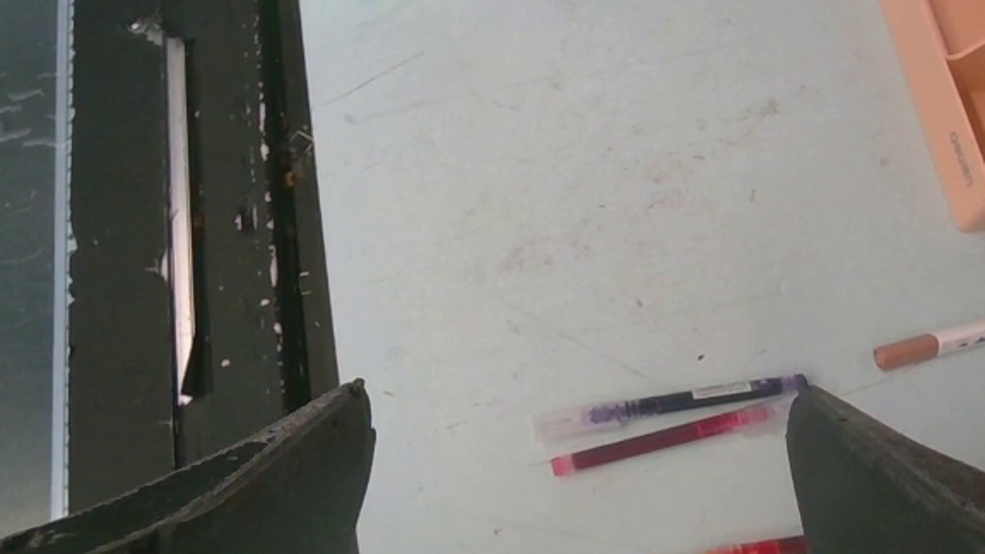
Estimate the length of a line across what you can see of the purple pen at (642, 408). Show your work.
Physical size ~ 14.1 cm
Endpoints: (535, 429), (804, 377)
Size in pixels = sqrt((804 - 535)**2 + (429 - 377)**2) = 274 px
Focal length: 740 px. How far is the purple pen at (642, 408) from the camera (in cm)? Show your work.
Distance from the camera = focal length * physical size / size in pixels = 740 * 14.1 / 274 = 38.1 cm
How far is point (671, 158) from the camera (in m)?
0.423
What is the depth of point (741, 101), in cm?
43.0
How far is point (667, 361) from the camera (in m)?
0.391
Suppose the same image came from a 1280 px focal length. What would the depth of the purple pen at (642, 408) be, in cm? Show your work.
Distance from the camera = focal length * physical size / size in pixels = 1280 * 14.1 / 274 = 65.9 cm
